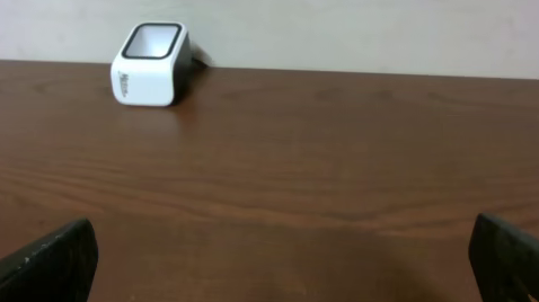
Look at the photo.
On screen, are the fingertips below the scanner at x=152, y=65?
yes
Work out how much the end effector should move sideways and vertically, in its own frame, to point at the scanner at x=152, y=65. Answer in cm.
left 16.9, down 6.5
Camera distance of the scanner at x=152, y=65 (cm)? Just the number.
47.5
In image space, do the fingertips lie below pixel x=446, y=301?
no
